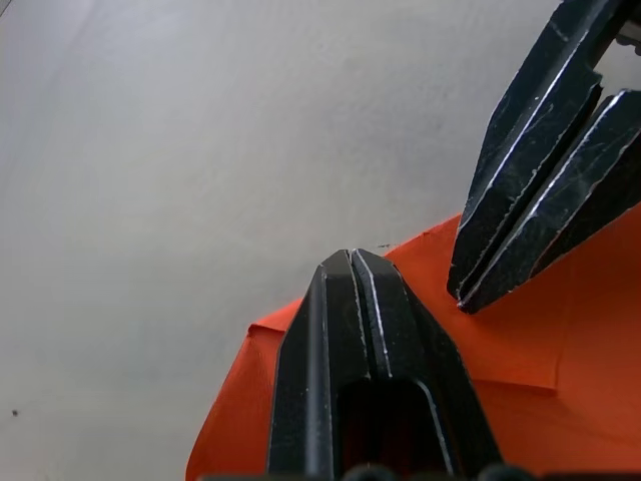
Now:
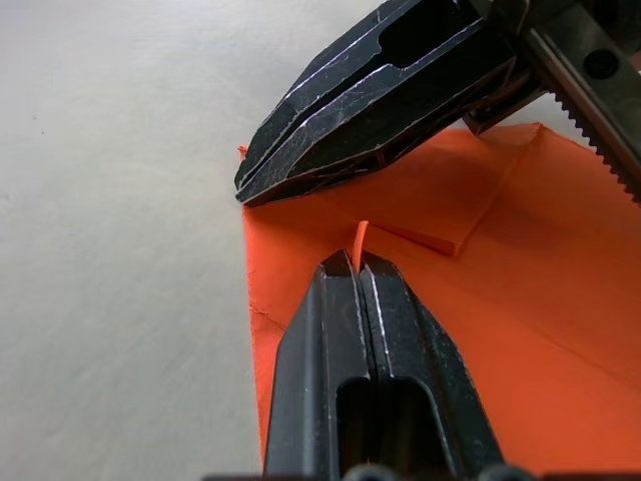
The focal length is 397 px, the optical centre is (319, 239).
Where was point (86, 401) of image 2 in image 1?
out of view
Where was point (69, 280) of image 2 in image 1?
out of view
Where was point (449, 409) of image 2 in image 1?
on the gripper
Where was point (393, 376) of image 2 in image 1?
on the gripper
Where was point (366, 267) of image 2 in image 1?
on the gripper
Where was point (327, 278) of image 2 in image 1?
on the gripper
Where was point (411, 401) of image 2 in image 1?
on the gripper
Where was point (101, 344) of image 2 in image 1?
out of view
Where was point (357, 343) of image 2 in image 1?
on the gripper
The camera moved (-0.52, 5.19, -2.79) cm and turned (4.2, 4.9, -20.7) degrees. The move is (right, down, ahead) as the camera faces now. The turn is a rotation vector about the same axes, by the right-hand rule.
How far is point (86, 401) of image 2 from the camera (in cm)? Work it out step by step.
Same point in image 1: out of view, so can't triangulate
Estimated depth ≈ 8.2 cm
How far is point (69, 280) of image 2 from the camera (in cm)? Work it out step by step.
Same point in image 1: out of view, so can't triangulate
Estimated depth ≈ 9.8 cm
